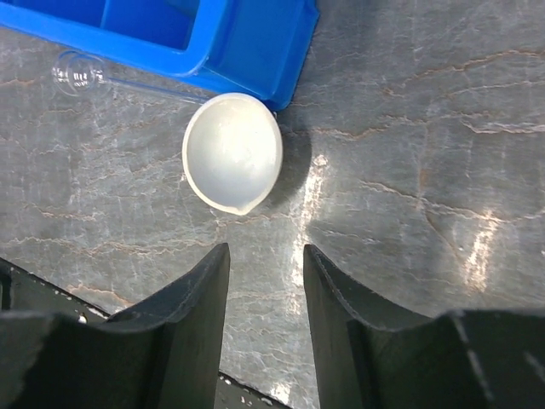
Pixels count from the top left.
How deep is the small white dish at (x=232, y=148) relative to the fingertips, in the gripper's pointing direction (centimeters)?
Approximately 7.0 centimeters

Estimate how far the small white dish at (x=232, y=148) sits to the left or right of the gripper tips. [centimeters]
2.0 centimeters left

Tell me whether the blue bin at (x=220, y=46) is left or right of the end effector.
Left

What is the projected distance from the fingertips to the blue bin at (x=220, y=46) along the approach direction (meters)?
Approximately 0.040 meters

